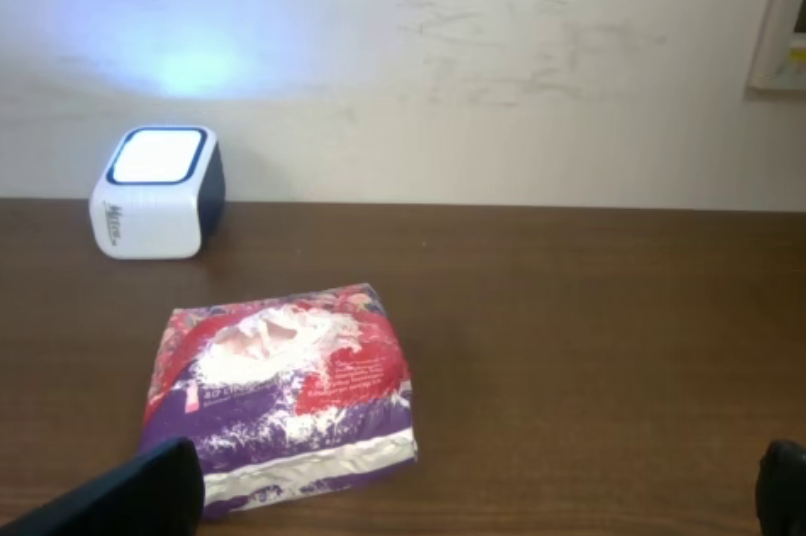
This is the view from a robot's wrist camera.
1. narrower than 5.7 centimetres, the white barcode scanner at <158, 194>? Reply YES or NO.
NO
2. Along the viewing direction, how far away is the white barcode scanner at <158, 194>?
47.3 centimetres
